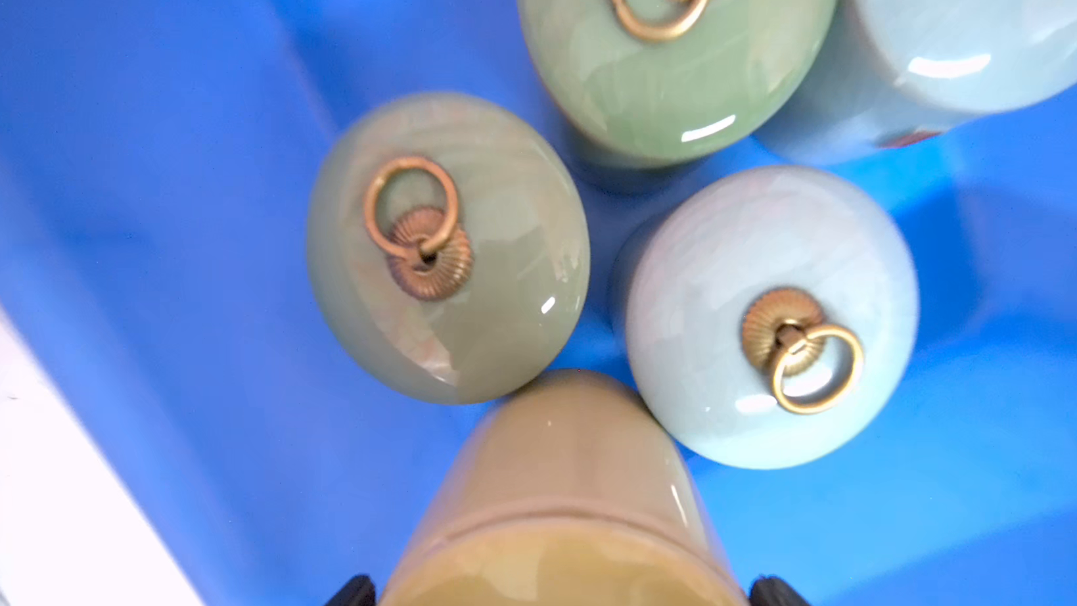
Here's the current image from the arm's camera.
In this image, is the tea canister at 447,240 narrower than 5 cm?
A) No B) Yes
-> A) No
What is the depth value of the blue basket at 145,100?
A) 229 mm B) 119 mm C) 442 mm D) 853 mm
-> B) 119 mm
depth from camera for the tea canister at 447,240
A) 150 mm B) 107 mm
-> B) 107 mm
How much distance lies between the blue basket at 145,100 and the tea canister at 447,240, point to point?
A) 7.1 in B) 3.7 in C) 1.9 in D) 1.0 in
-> B) 3.7 in
